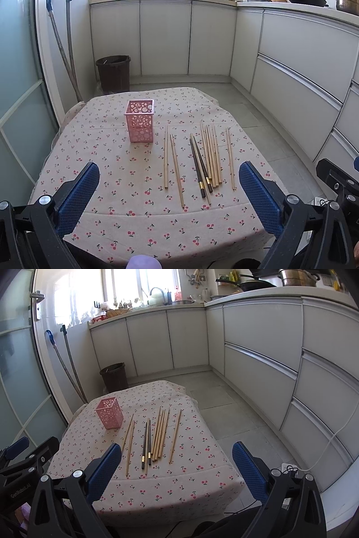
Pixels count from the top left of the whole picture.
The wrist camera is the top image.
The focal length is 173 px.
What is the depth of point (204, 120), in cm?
59.3
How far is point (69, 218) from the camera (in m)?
0.064
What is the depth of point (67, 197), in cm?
6.9
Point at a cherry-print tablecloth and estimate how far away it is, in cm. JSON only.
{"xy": [120, 194], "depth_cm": 34.1}
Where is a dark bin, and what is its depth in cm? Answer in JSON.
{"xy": [113, 72], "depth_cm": 110.9}
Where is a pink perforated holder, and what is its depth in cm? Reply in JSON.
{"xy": [140, 124], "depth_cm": 45.8}
